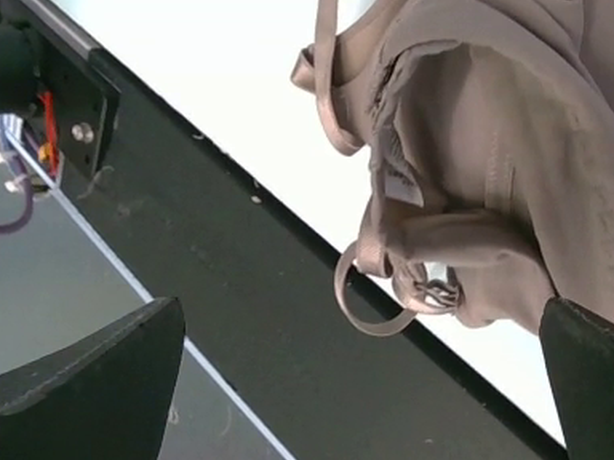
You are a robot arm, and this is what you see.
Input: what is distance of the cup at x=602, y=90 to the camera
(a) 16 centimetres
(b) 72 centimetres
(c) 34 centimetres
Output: (a) 16 centimetres
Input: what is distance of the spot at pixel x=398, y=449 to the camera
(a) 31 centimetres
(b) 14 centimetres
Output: (a) 31 centimetres
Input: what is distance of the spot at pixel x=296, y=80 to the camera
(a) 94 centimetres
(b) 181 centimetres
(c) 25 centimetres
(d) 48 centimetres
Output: (c) 25 centimetres
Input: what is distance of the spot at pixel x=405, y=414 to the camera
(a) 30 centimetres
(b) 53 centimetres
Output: (a) 30 centimetres
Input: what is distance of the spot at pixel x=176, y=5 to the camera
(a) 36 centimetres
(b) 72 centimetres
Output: (a) 36 centimetres
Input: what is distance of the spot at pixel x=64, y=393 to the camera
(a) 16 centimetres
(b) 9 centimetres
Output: (b) 9 centimetres
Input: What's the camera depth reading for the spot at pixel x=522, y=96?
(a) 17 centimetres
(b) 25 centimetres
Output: (a) 17 centimetres
